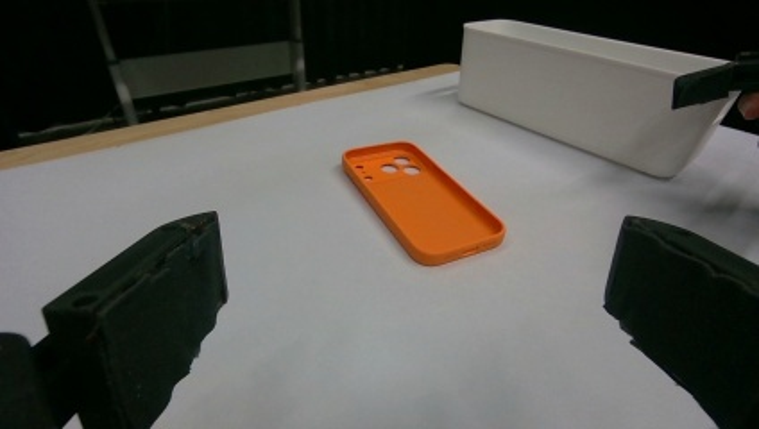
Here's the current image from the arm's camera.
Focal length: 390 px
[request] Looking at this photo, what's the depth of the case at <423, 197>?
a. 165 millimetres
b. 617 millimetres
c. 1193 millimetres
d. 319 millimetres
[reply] d
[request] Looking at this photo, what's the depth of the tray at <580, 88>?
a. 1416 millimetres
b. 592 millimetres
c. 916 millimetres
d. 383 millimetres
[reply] d
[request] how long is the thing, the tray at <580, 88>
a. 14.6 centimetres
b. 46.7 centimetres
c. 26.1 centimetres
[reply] c
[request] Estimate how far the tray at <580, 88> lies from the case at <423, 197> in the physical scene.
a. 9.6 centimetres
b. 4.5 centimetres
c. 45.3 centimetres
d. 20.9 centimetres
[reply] d
